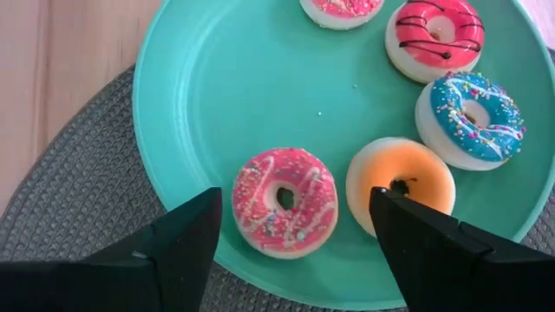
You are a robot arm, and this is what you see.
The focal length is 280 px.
- Robot, how far forward along the gripper's pointing direction is the teal plate at pixel <200, 104> from your fingertips (mm)?
- 56 mm more.
- left or right to line up w/ the teal plate at pixel <200, 104>?
- That's left.
- How far is the tiny pink sprinkled donut at pixel <285, 201> in front of your fingers, counting only the direction they point (mm)?
- Approximately 13 mm.
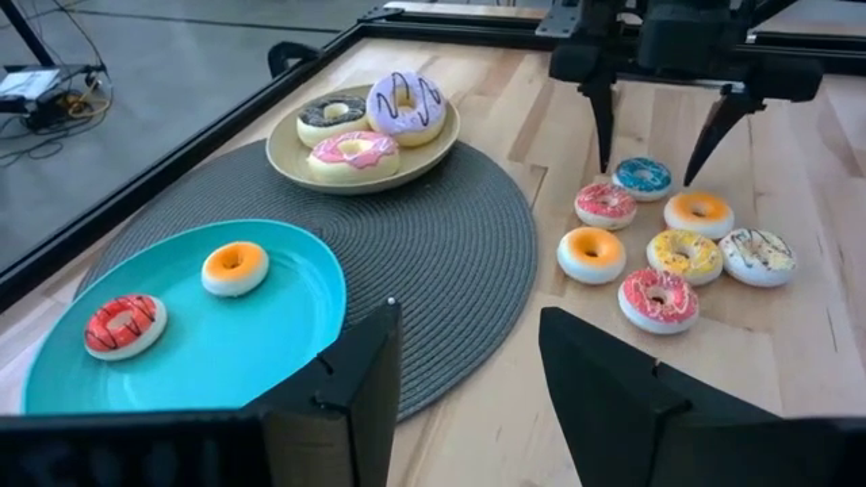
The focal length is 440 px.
- Robot, how far forward along the gripper's pointing direction is the blue donut from your fingertips (mm)?
- 278 mm more.
- left or right to line up w/ the beige plate at pixel <291, 152>?
- That's left.
- How far is the beige plate at pixel <291, 152> in front of your fingers, counting only the direction they point (mm)?
- Approximately 362 mm.
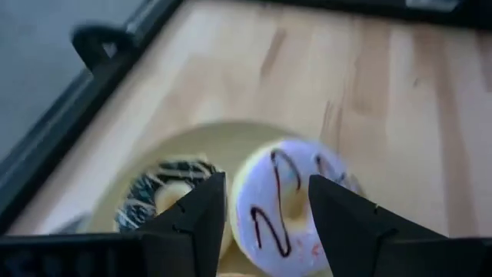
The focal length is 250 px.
- Robot, how far forward along the gripper's pointing direction is the beige plate at pixel <208, 142> from your fingertips (mm)?
- 82 mm more.
- left or right to line up w/ the beige plate at pixel <208, 142>?
- That's left.
